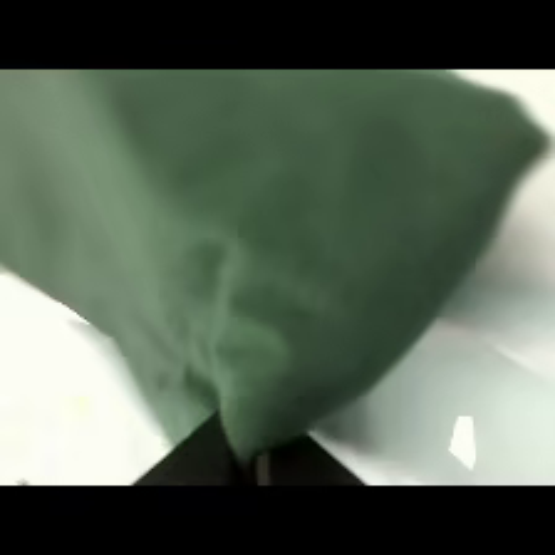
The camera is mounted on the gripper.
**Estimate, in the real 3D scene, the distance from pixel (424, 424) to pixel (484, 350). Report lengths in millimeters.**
That's roughly 38 mm.

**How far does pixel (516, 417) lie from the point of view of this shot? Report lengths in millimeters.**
It's about 159 mm away.

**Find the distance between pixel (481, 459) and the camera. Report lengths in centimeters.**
I'd say 17.4 cm.

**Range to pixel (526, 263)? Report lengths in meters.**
It's about 0.142 m away.

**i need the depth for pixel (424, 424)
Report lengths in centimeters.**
Looks like 18.7 cm.

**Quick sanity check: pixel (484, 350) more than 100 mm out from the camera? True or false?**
True

